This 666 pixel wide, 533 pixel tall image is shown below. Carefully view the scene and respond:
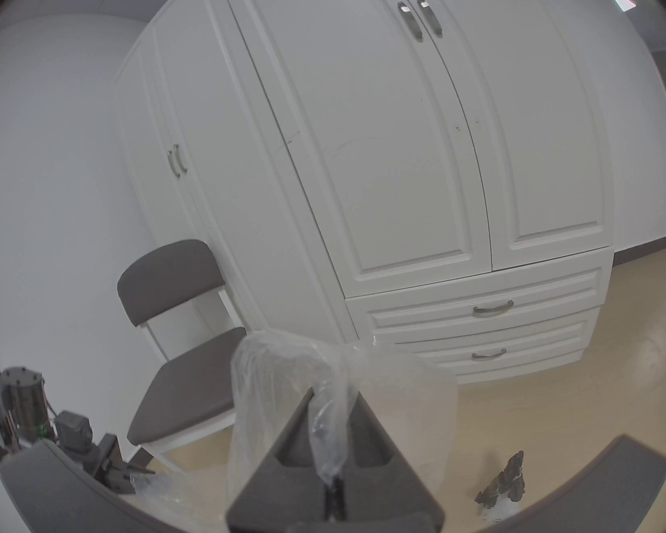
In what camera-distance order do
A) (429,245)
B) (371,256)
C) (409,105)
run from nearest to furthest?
1. (409,105)
2. (429,245)
3. (371,256)

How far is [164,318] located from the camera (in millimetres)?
897

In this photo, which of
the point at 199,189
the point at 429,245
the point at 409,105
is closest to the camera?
the point at 409,105

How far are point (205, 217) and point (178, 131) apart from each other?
0.318 metres

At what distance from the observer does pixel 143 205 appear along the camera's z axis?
725mm

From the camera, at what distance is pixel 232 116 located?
469 mm

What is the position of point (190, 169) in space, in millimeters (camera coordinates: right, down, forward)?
(-468, -326, 575)

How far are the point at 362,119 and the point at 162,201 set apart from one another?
788mm

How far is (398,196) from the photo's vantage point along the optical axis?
0.450 metres

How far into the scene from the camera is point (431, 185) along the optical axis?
0.419 metres

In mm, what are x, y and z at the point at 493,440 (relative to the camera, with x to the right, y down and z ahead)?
(471, 495, 398)

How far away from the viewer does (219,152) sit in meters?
0.523

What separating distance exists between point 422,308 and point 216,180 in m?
0.705

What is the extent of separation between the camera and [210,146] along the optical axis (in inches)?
20.61

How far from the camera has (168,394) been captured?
41.3cm

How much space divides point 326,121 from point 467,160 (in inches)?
12.46

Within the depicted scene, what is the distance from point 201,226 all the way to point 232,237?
0.151 m

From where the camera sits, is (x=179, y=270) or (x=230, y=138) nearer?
(x=230, y=138)

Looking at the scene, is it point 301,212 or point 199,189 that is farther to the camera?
point 199,189

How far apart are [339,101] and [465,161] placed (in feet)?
0.987

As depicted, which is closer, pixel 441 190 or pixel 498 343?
pixel 441 190

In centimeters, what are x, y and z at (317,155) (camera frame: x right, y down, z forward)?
(-3.6, -26.0, 46.2)

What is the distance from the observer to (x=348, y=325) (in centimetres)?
64.1
